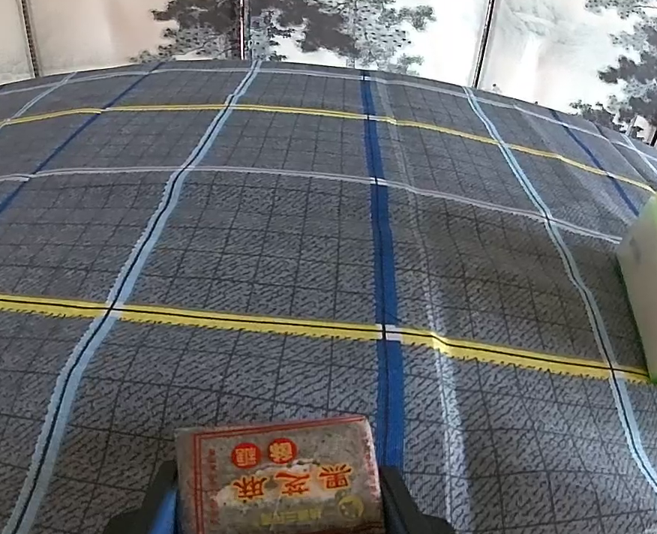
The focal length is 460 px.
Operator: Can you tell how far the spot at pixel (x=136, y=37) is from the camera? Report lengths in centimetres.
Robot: Roughly 82.0 centimetres.
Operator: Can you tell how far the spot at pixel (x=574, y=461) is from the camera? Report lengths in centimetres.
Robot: Roughly 13.1 centimetres.
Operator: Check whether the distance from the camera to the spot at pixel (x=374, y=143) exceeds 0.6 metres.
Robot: No.
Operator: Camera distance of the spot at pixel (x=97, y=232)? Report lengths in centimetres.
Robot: Roughly 20.0 centimetres.
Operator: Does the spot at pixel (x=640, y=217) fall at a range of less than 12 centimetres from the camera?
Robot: No.
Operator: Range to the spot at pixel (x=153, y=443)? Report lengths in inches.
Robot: Roughly 4.8 inches.
